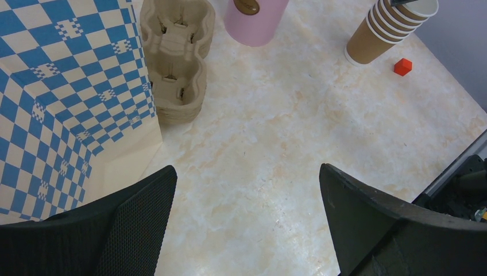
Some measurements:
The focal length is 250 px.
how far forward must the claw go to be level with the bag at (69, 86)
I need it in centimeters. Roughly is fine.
6 centimetres

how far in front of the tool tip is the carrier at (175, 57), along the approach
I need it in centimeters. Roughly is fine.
23 centimetres

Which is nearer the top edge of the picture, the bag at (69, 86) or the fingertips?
the bag at (69, 86)

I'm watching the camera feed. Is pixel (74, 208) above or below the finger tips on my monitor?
below

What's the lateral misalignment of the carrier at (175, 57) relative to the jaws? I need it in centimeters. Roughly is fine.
left: 10 centimetres

